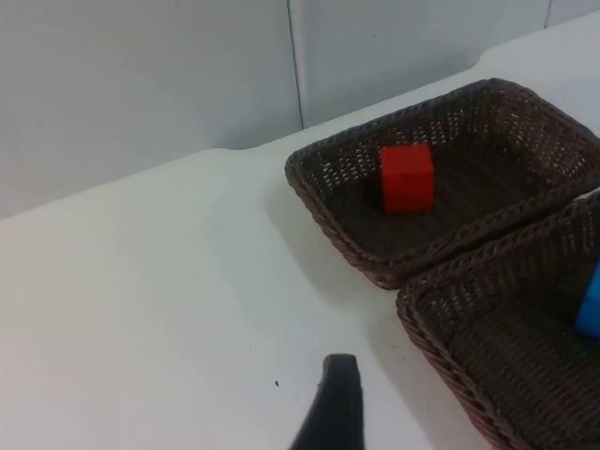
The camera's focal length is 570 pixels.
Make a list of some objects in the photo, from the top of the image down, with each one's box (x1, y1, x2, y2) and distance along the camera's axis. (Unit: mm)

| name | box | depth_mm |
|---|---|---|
| brown wicker basket | [286, 80, 600, 289] | 645 |
| red cube | [381, 143, 434, 214] | 561 |
| brown wicker basket | [397, 195, 600, 450] | 505 |

